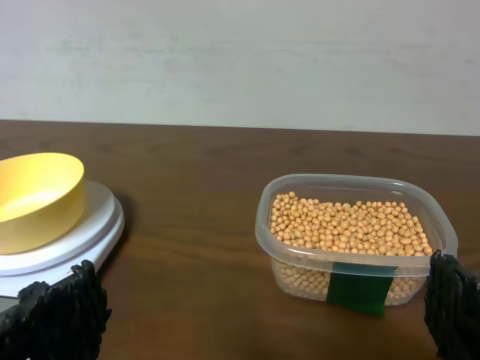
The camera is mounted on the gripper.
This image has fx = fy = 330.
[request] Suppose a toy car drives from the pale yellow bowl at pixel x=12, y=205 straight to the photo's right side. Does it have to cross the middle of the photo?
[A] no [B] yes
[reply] [B]
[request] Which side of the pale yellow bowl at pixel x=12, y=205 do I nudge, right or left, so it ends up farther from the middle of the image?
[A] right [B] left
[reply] [A]
